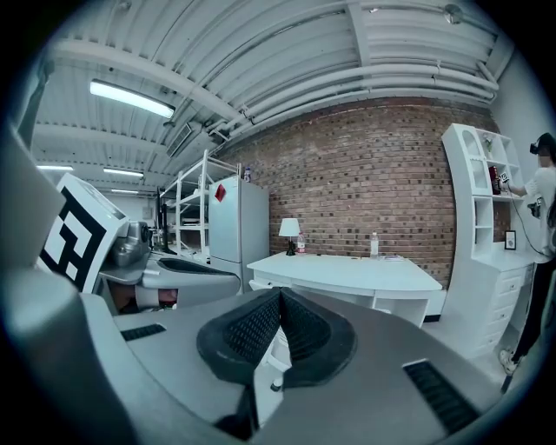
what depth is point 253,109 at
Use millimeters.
1348 mm
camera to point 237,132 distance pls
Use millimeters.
1714 mm
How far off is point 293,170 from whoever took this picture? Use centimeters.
154.4 cm
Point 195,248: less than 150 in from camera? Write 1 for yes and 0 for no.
1
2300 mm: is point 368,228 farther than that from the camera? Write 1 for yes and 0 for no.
0
